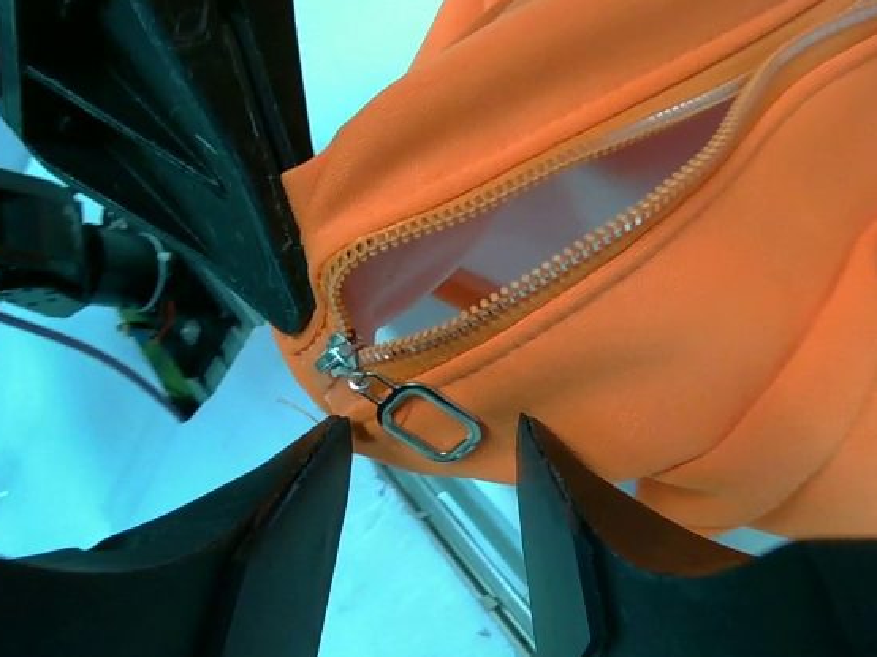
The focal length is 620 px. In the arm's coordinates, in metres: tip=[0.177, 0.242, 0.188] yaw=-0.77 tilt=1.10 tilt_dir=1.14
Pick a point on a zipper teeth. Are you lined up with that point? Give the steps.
Zipper teeth: at (654, 122)
Spot straight below the gripper: (433, 429)
Offset right in the picture ≈ 0.054 m
Offset up in the picture ≈ 0.064 m
Picture right, in the arm's axes = (cos(yaw), sin(yaw)) = (cos(-0.77), sin(-0.77)) = (0.718, -0.696)
Picture up, in the arm's axes = (-sin(yaw), cos(yaw)) = (0.696, 0.718)
Move = offset right · picture right + offset up · picture up = 0.054 · (0.718, -0.696) + 0.064 · (0.696, 0.718) = (0.083, 0.008) m
New position = tip + move = (0.177, 0.242) + (0.083, 0.008) = (0.260, 0.250) m
Distance to move = √(0.083² + 0.008²) = 0.083 m
Lined up (within 0.02 m)? 0.083 ≥ 0.02, so no
